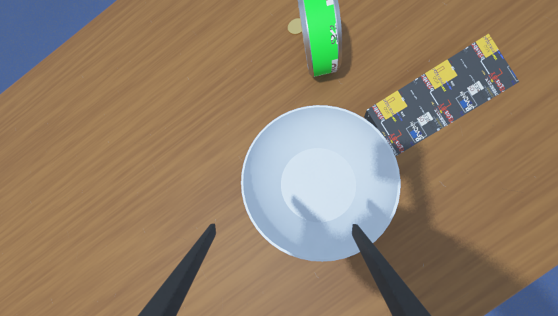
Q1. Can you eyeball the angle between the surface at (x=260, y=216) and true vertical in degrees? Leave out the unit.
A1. 19

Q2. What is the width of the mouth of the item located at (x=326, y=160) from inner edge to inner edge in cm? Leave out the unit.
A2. 13.3

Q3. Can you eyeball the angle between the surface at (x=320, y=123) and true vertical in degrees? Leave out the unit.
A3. 27

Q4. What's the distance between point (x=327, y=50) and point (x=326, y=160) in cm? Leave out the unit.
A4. 11.2

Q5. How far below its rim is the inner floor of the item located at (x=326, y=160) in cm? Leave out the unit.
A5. 5.0

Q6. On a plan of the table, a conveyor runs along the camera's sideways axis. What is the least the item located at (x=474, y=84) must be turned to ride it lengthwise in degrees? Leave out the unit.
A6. 30

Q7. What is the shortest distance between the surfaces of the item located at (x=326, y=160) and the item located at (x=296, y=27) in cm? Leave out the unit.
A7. 14.5

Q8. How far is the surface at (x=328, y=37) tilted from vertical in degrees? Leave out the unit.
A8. 40

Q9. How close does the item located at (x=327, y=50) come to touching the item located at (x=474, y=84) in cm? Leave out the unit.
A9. 5.4

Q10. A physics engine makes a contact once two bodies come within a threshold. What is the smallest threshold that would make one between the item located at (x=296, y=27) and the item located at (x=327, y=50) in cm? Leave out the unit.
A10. 2.2

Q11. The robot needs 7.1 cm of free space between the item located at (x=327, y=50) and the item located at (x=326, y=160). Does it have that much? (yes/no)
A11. no

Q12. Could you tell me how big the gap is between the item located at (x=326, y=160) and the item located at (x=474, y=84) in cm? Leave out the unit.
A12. 3.1

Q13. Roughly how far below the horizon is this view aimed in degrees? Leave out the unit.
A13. 71

